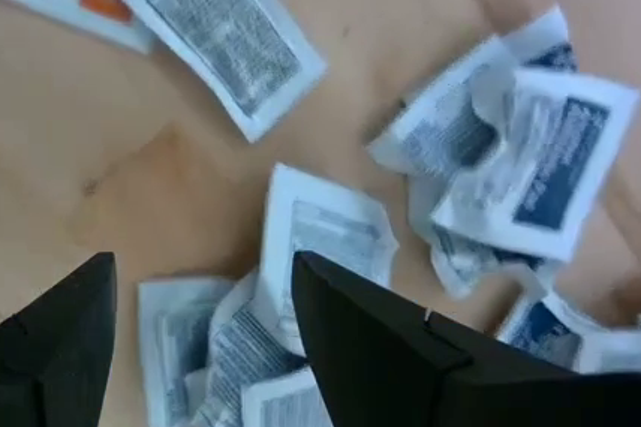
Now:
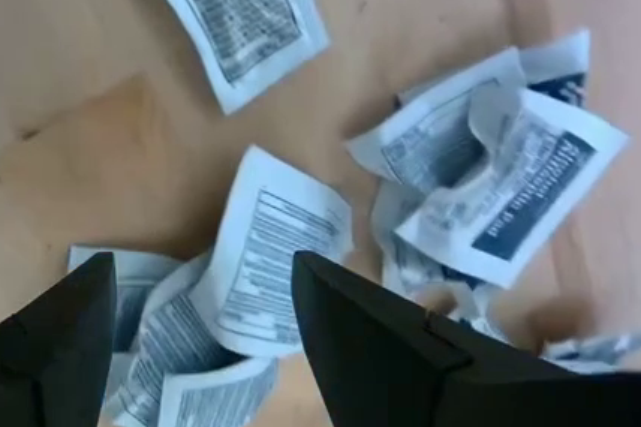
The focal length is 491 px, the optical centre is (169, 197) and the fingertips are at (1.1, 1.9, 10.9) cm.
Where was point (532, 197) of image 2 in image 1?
[558, 165]
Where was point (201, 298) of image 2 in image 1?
[260, 309]
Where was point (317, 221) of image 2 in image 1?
[356, 225]
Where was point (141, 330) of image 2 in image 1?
[212, 348]
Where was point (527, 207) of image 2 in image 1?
[557, 175]
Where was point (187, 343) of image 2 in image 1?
[257, 355]
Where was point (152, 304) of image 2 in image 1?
[217, 322]
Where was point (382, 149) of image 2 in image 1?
[399, 146]
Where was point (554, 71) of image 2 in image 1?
[539, 46]
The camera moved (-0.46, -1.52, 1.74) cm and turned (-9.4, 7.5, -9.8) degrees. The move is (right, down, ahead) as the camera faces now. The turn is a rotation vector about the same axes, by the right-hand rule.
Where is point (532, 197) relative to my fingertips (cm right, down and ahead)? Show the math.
In image 1: (558, 165)
Lens distortion: small
Without the rotation = (558, 165) rotated by (9.4, -7.5, 9.8) degrees = (473, 147)
Disparity in x = 473 − 532 = -59 px
Pixels from centre = 473 − 169 = 304 px
Depth = (focal length × move right − pixels from centre × move ahead) / disparity = (491 × (-0.46) − 304 × 1.74) / (-59) = (-225.86 − 528.96) / (-59) = -754.82 / (-59) = 12.8 cm
Right of the camera = (x − centre x) × depth / focal length = (532 − 169) × 12.8 / 491 = 9.5 cm
Down from the camera = (y − centre y) × depth / focal length = (197 − 197) × 12.8 / 491 = 0.0 cm
From the fingertips = (right, down, depth) − fingertips = (9.5, 0.0, 12.8) − (1.1, 1.9, 10.9) = (8.4, -1.9, 1.9) cm
Is that point where the fingertips would close? no
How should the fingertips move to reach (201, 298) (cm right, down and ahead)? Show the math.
In image 1: (260, 309)
Lens distortion: small
Without the rotation = (260, 309) rotated by (9.4, -7.5, 9.8) degrees = (181, 234)
Disparity in y = 234 − 298 = -64 px
Pixels from centre = 234 − 197 = 37 px
Depth = (focal length × move down − pixels from centre × move ahead) / disparity = (491 × (-1.52) − 37 × 1.74) / (-64) = (-746.32 − 64.38) / (-64) = -810.7 / (-64) = 12.7 cm
Right of the camera = (x − centre x) × depth / focal length = (201 − 169) × 12.7 / 491 = 0.8 cm
Down from the camera = (y − centre y) × depth / focal length = (298 − 197) × 12.7 / 491 = 2.6 cm
From the fingertips = (right, down, depth) − fingertips = (0.8, 2.6, 12.7) − (1.1, 1.9, 10.9) = (-0.3, 0.7, 1.8) cm
Is that point where the fingertips would close? maybe
